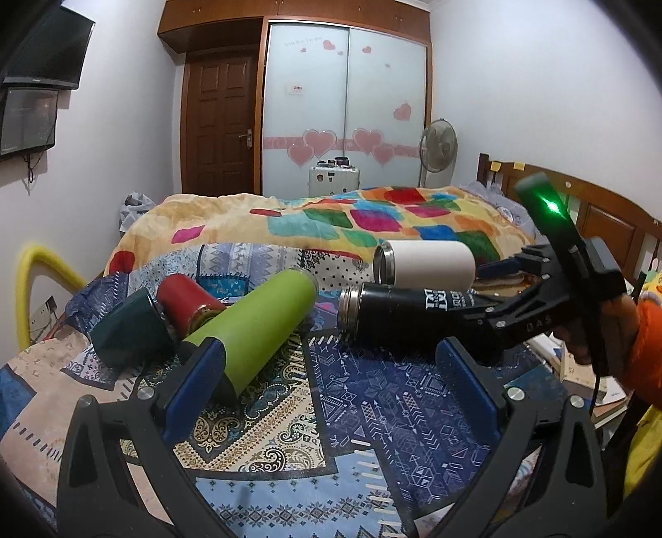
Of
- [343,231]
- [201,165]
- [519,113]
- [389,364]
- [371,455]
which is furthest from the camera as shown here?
[201,165]

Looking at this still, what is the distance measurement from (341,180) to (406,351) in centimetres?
165.2

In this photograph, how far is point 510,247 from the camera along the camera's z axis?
78.5cm

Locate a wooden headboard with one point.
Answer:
[599,211]

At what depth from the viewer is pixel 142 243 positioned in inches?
21.96

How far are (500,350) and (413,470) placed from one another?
187 mm

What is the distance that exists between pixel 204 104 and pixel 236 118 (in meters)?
0.421

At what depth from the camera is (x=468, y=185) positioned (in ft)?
4.084

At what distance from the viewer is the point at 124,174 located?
1304 millimetres

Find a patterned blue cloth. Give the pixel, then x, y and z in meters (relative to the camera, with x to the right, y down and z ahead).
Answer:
(372, 397), at (0.035, 0.114, 0.199)

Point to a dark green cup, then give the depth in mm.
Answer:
(128, 331), 183 mm

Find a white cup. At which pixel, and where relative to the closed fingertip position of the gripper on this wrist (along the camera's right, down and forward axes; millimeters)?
[426, 267], offset (121, -34, 178)

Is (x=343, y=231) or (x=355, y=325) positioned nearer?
(x=355, y=325)

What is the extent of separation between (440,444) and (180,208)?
0.858 m

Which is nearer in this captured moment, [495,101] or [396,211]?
[396,211]

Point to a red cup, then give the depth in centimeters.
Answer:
(186, 301), 23.0 centimeters

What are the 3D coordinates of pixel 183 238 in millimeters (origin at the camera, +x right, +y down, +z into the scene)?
(-369, -69, 553)

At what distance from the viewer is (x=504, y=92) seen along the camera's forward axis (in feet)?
3.490

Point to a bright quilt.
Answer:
(331,219)

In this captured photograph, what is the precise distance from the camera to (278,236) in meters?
0.574

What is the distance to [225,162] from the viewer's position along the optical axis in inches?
93.17

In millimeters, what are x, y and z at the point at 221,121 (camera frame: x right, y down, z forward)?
(-1154, -1510, 2163)

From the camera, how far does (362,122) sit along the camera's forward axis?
6.329 feet
